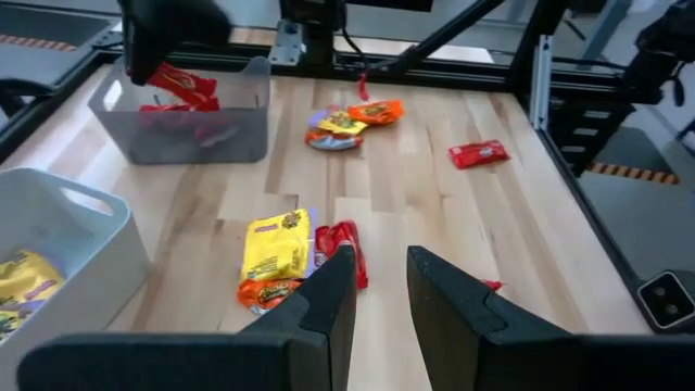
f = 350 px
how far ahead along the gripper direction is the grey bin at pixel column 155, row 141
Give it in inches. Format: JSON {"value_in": 12.4}
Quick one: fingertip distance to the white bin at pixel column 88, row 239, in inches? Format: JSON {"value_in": 14.7}
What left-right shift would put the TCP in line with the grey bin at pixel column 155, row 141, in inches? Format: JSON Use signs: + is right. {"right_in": -9.5}
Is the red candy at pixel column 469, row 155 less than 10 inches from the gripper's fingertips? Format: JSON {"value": false}
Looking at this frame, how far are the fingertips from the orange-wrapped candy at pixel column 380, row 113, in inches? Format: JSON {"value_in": 17.7}
